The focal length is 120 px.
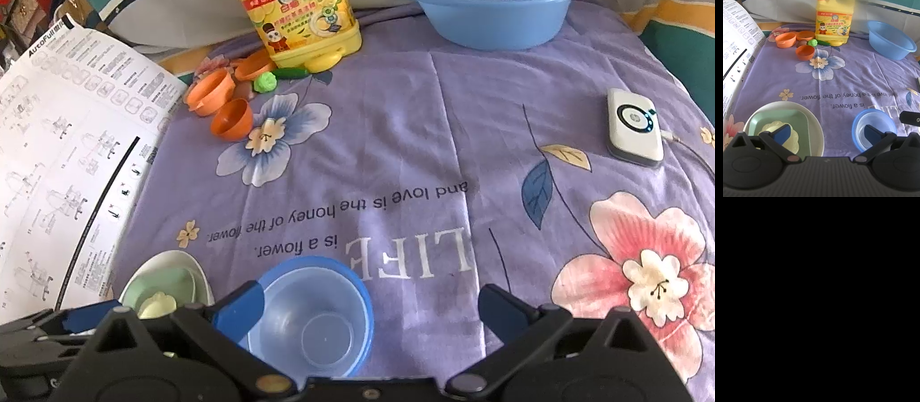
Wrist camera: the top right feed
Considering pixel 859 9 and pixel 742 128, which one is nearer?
pixel 742 128

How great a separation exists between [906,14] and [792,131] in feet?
2.505

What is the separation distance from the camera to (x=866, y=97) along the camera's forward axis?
30.3 centimetres

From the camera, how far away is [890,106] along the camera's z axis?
29.2 cm

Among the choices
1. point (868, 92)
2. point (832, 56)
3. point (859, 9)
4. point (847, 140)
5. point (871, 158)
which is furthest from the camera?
point (859, 9)

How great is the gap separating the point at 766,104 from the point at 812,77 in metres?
0.159

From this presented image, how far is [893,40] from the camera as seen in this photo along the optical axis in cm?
51.0

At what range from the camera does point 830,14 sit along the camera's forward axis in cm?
36.1

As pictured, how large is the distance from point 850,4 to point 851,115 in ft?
1.367

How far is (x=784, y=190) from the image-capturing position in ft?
0.118

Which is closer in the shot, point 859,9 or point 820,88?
point 820,88

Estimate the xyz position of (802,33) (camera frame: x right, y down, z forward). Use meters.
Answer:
(-0.095, -0.317, 0.494)

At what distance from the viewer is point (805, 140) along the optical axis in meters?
0.218

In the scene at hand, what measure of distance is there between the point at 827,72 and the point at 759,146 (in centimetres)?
31.1

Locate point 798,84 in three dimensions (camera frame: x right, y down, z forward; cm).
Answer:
(-6.5, -3.9, 32.5)

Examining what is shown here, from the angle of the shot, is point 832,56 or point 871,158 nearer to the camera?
point 871,158

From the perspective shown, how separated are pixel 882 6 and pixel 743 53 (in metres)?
0.710

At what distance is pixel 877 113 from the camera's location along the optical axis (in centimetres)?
23.1

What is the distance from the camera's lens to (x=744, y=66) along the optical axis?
0.380 meters

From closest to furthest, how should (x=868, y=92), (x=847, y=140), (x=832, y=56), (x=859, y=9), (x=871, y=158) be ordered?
(x=871, y=158) < (x=847, y=140) < (x=868, y=92) < (x=832, y=56) < (x=859, y=9)

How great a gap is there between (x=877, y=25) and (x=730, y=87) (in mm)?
736

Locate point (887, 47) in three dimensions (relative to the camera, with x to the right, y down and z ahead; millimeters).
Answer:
(273, -213, 386)

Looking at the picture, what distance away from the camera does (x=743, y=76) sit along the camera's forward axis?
366mm
